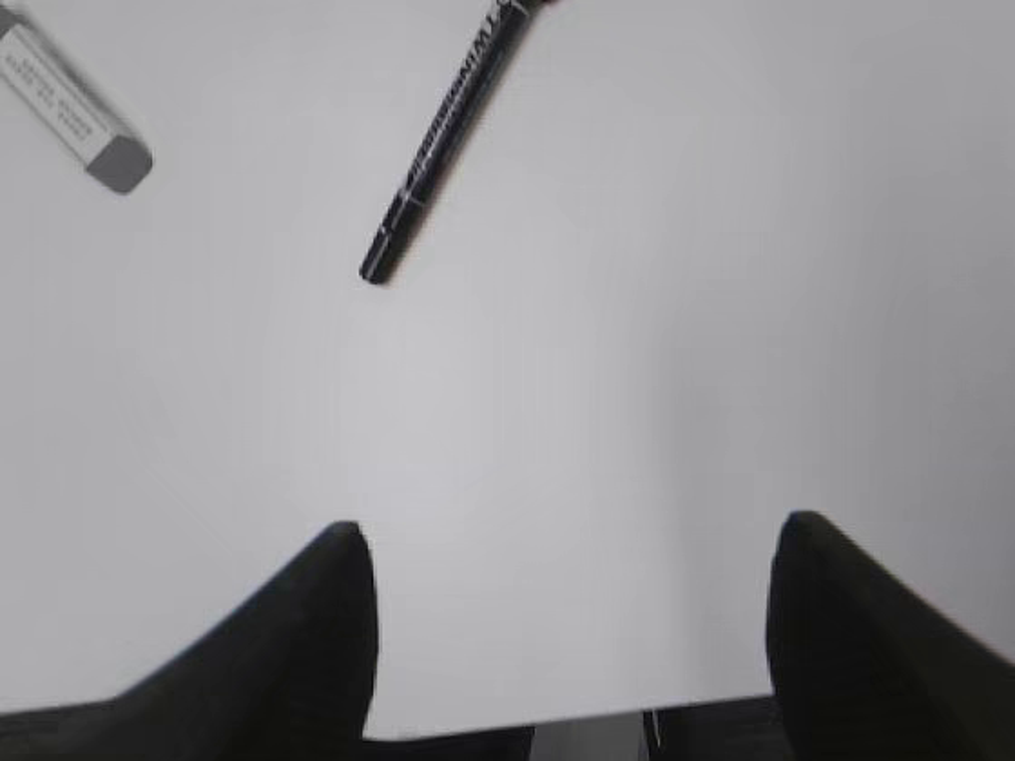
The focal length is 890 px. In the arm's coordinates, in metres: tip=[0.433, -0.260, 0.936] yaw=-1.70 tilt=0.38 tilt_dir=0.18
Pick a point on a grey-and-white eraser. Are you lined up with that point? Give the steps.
Grey-and-white eraser: at (115, 154)
Going straight down, the gripper lands at: (625, 449)
Offset right in the image: about -0.150 m
Offset up in the image: about 0.089 m
Image right, in the arm's axes = (cos(yaw), sin(yaw)) = (cos(-1.70), sin(-1.70)) = (-0.129, -0.992)
Image up, in the arm's axes = (-sin(yaw), cos(yaw)) = (0.992, -0.129)
Move = offset right * image right + offset up * image up = -0.150 * (-0.129, -0.992) + 0.089 * (0.992, -0.129) = (0.108, 0.137) m
Goal = tip + move = (0.433, -0.260) + (0.108, 0.137) = (0.541, -0.123) m
Distance to move = sqrt(0.108^2 + 0.137^2) = 0.174 m
Lined up (within 0.02 m)? 0.174 >= 0.02, so no
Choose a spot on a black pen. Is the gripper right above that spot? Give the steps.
Black pen: at (417, 191)
Going straight down, the gripper lands at: (625, 449)
Offset right in the image: about -0.061 m
Offset up in the image: about 0.078 m
Image right, in the arm's axes = (cos(yaw), sin(yaw)) = (cos(-1.70), sin(-1.70)) = (-0.129, -0.992)
Image up, in the arm's axes = (-sin(yaw), cos(yaw)) = (0.992, -0.129)
Move = offset right * image right + offset up * image up = -0.061 * (-0.129, -0.992) + 0.078 * (0.992, -0.129) = (0.085, 0.050) m
Goal = tip + move = (0.433, -0.260) + (0.085, 0.050) = (0.518, -0.210) m
Distance to move = sqrt(0.085^2 + 0.050^2) = 0.099 m
Lined up (within 0.02 m)? 0.099 >= 0.02, so no
